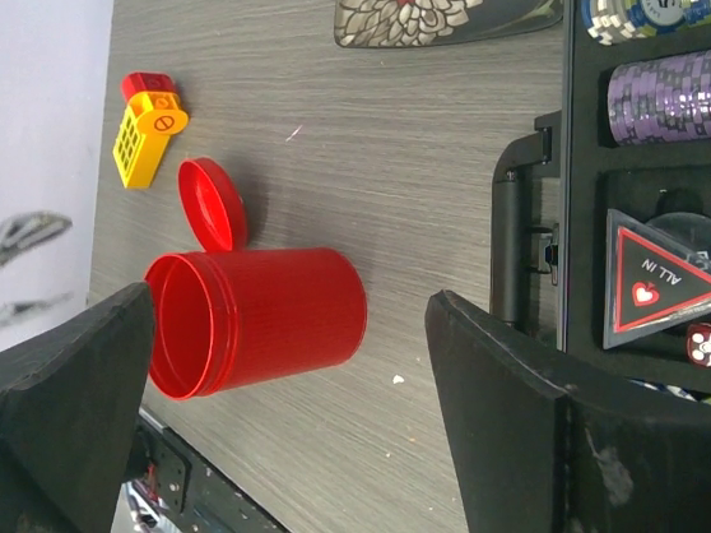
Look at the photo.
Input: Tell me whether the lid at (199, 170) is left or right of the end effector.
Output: Left for the lid at (199, 170).
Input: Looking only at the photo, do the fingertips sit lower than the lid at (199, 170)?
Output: Yes.
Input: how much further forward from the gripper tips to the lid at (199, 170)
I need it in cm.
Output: 33.5 cm from the fingertips.
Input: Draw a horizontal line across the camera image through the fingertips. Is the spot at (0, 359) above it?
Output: No.
